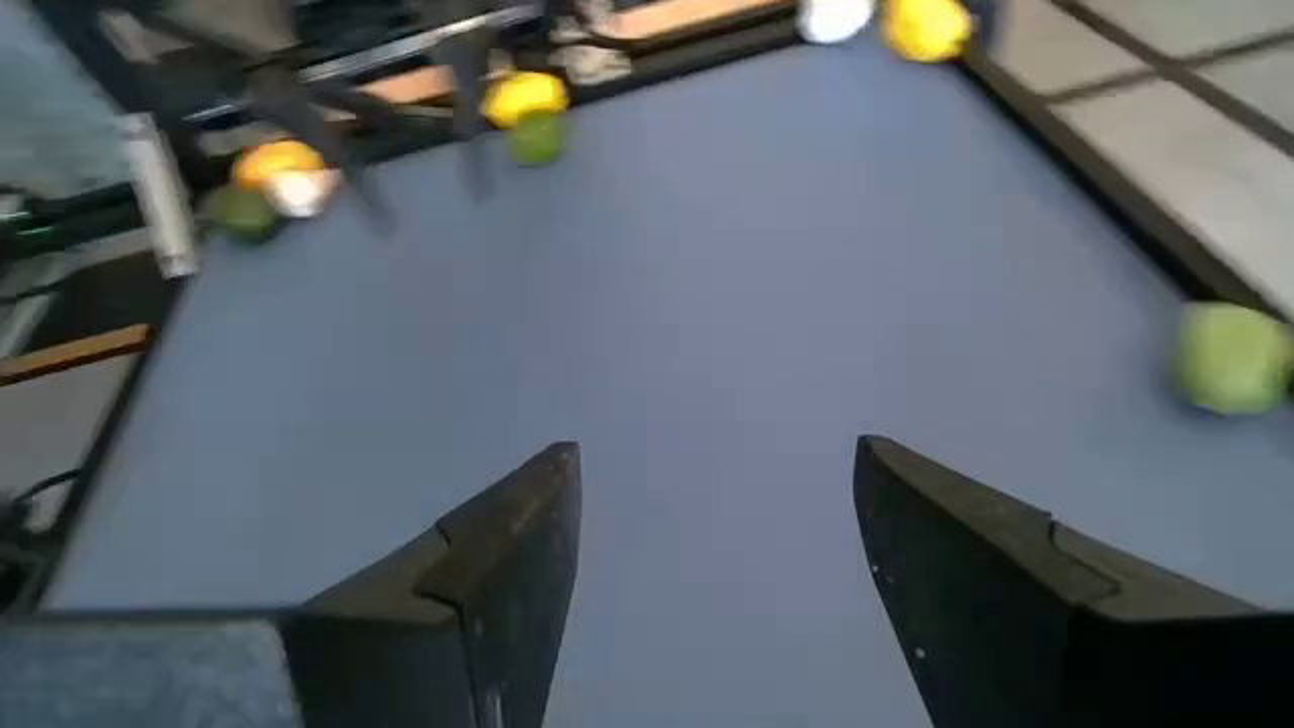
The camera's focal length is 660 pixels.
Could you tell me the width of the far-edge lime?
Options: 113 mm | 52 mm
52 mm
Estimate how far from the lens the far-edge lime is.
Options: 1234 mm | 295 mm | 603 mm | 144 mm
603 mm
